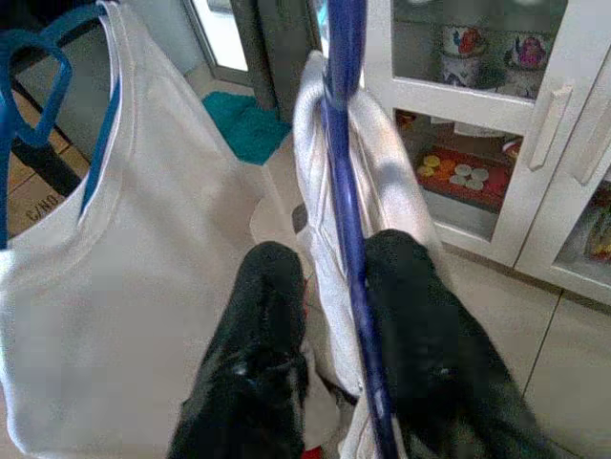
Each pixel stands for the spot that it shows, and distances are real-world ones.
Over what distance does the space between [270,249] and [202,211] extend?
274mm

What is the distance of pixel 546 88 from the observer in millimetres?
539

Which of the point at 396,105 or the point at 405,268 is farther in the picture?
the point at 396,105

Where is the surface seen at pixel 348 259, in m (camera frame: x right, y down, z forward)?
(0.011, 0.009, 0.100)

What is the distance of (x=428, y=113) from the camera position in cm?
72.0

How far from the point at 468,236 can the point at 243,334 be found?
3.051 feet

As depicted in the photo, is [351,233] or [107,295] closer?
[351,233]

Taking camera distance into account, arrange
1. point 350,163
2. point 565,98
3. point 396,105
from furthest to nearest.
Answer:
point 396,105, point 565,98, point 350,163

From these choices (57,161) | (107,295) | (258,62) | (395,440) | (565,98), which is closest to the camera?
(395,440)

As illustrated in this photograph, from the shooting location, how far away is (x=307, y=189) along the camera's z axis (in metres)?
0.128

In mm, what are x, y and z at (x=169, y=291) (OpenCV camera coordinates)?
(-110, 53, 311)

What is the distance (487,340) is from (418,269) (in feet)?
0.064

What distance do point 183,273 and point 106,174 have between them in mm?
106

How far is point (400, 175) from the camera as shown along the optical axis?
11.1 cm

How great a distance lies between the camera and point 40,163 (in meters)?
0.347

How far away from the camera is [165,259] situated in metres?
0.309

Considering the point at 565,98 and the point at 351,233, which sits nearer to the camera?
the point at 351,233

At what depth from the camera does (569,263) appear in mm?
800

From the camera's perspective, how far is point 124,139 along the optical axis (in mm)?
274

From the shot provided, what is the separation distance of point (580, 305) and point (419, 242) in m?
0.967

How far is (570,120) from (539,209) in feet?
0.685

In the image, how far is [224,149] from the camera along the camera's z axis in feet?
1.290

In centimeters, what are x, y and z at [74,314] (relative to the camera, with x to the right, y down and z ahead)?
(-14.4, 5.5, 24.0)
